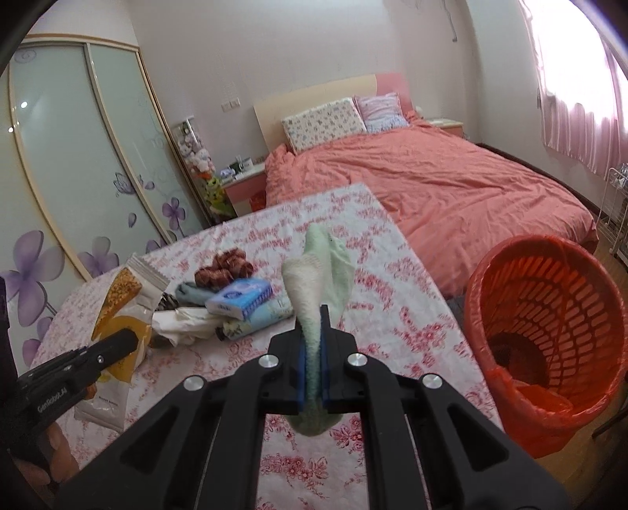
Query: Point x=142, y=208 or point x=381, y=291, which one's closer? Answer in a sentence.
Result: That's point x=381, y=291.
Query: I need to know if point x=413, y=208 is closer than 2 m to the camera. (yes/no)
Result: yes
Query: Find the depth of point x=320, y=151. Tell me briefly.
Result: Depth: 1.78 m.
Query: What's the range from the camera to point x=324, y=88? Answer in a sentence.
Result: I'd estimate 1.83 m.
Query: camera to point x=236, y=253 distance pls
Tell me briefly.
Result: 0.36 m from the camera.
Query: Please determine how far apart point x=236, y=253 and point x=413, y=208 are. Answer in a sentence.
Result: It comes to 0.72 m.
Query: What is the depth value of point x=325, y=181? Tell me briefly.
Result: About 1.26 m.
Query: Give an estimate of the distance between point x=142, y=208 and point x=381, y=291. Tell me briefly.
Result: approx 1.80 m
